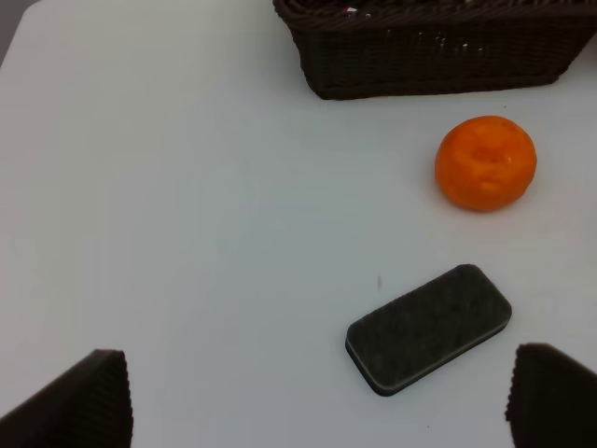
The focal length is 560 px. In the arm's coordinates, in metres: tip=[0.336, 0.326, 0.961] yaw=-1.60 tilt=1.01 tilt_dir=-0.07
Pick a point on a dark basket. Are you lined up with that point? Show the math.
Dark basket: at (437, 57)
Spot straight below the gripper: below the image
Error right in the image ~ 0.123 m
Error up in the image ~ 0.345 m
Image right, in the arm's axes = (cos(yaw), sin(yaw)) = (cos(-1.60), sin(-1.60)) = (-0.029, -1.000)
Image up, in the arm's axes = (-sin(yaw), cos(yaw)) = (1.000, -0.029)
Move = error right * image right + error up * image up = 0.123 * (-0.029, -1.000) + 0.345 * (1.000, -0.029) = (0.341, -0.133) m
Target = tip + move = (0.336, 0.326) + (0.341, -0.133) = (0.677, 0.193) m
Distance to move = sqrt(0.341**2 + (-0.133)**2) = 0.366 m
Lined up (within 0.02 m)? 0.366 >= 0.02, so no
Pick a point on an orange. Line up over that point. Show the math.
Orange: at (486, 162)
Spot straight below the gripper: below the image
Error right in the image ~ 0.144 m
Error up in the image ~ 0.232 m
Image right, in the arm's axes = (cos(yaw), sin(yaw)) = (cos(-1.60), sin(-1.60)) = (-0.029, -1.000)
Image up, in the arm's axes = (-sin(yaw), cos(yaw)) = (1.000, -0.029)
Move = error right * image right + error up * image up = 0.144 * (-0.029, -1.000) + 0.232 * (1.000, -0.029) = (0.228, -0.151) m
Target = tip + move = (0.336, 0.326) + (0.228, -0.151) = (0.564, 0.175) m
Distance to move = sqrt(0.228**2 + (-0.151)**2) = 0.273 m
Lined up before moving (within 0.02 m)? 0.273 >= 0.02, so no
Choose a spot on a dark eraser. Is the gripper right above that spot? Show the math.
Dark eraser: at (430, 327)
Spot straight below the gripper: below the image
Error right in the image ~ 0.095 m
Error up in the image ~ 0.114 m
Image right, in the arm's axes = (cos(yaw), sin(yaw)) = (cos(-1.60), sin(-1.60)) = (-0.029, -1.000)
Image up, in the arm's axes = (-sin(yaw), cos(yaw)) = (1.000, -0.029)
Move = error right * image right + error up * image up = 0.095 * (-0.029, -1.000) + 0.114 * (1.000, -0.029) = (0.111, -0.098) m
Target = tip + move = (0.336, 0.326) + (0.111, -0.098) = (0.447, 0.228) m
Distance to move = sqrt(0.111**2 + (-0.098)**2) = 0.148 m
Lined up (within 0.02 m)? 0.148 >= 0.02, so no
